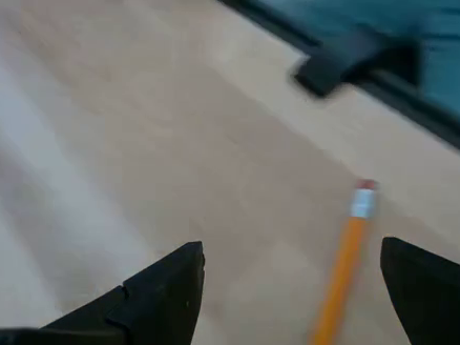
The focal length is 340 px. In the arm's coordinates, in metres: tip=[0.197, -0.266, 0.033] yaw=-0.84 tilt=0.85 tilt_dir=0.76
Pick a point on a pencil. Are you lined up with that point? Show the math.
Pencil: pixel (337, 284)
Going straight down, the gripper lands at: (286, 281)
Offset right in the image ≈ 0.021 m
Offset up in the image ≈ -0.002 m
Image right, in the arm's axes = (cos(yaw), sin(yaw)) = (cos(-0.84), sin(-0.84)) = (0.667, -0.745)
Image up, in the arm's axes = (-sin(yaw), cos(yaw)) = (0.745, 0.667)
Move = offset right × image right + offset up × image up = 0.021 × (0.667, -0.745) + (-0.002) × (0.745, 0.667) = (0.013, -0.017) m
New position = tip + move = (0.197, -0.266) + (0.013, -0.017) = (0.210, -0.283) m
Distance to move = √(0.013² + (-0.017)²) = 0.021 m
Lined up (within 0.02 m)? 0.021 ≥ 0.02, so no
